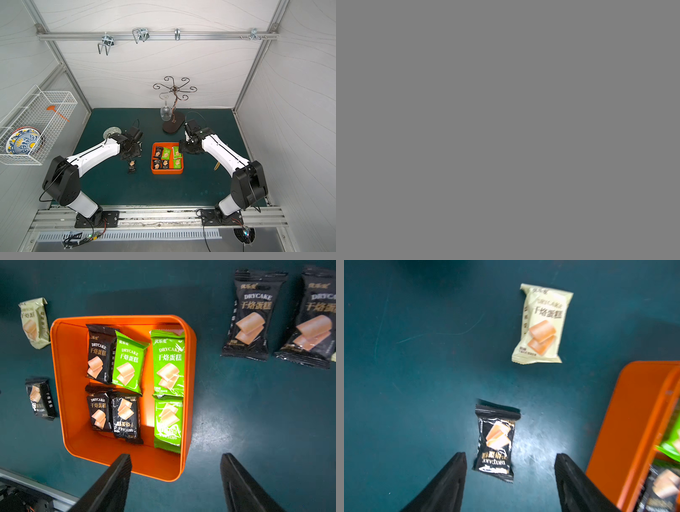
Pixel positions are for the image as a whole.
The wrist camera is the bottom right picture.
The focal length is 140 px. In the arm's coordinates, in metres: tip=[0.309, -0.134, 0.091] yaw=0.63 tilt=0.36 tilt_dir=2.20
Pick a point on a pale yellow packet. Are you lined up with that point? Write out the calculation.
Pale yellow packet: pixel (541, 325)
Going straight down, the gripper lands at: (512, 424)
Gap right in the picture ≈ 0.030 m
Gap up in the picture ≈ 0.099 m
Picture right, in the arm's axes = (cos(yaw), sin(yaw)) = (cos(0.63), sin(0.63)) = (0.808, 0.589)
Picture up, in the arm's axes = (-sin(yaw), cos(yaw)) = (-0.589, 0.808)
Move = gap right × picture right + gap up × picture up = 0.030 × (0.808, 0.589) + 0.099 × (-0.589, 0.808) = (-0.034, 0.098) m
Target = tip + move = (0.309, -0.134) + (-0.034, 0.098) = (0.275, -0.036) m
Length of the move = √((-0.034)² + 0.098²) = 0.104 m
Lined up (within 0.02 m)? 0.104 ≥ 0.02, so no
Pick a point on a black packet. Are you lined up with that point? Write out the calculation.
Black packet: pixel (496, 441)
Going straight down, the gripper lands at: (512, 424)
Gap right in the picture ≈ -0.018 m
Gap up in the picture ≈ -0.018 m
Picture right, in the arm's axes = (cos(yaw), sin(yaw)) = (cos(0.63), sin(0.63)) = (0.808, 0.589)
Picture up, in the arm's axes = (-sin(yaw), cos(yaw)) = (-0.589, 0.808)
Move = gap right × picture right + gap up × picture up = -0.018 × (0.808, 0.589) + (-0.018) × (-0.589, 0.808) = (-0.004, -0.025) m
Target = tip + move = (0.309, -0.134) + (-0.004, -0.025) = (0.305, -0.159) m
Length of the move = √((-0.004)² + (-0.025)²) = 0.025 m
Lined up (within 0.02 m)? 0.025 ≥ 0.02, so no
